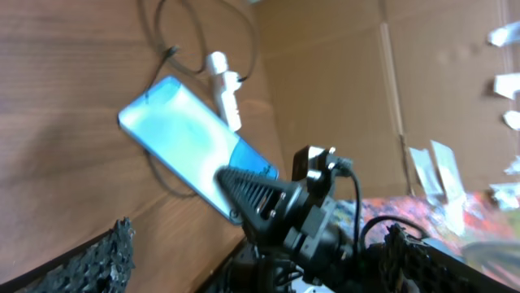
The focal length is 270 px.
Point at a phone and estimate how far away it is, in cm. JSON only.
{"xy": [166, 119], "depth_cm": 25.5}
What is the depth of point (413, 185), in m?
0.931
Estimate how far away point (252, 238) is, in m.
0.258
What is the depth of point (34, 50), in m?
0.324
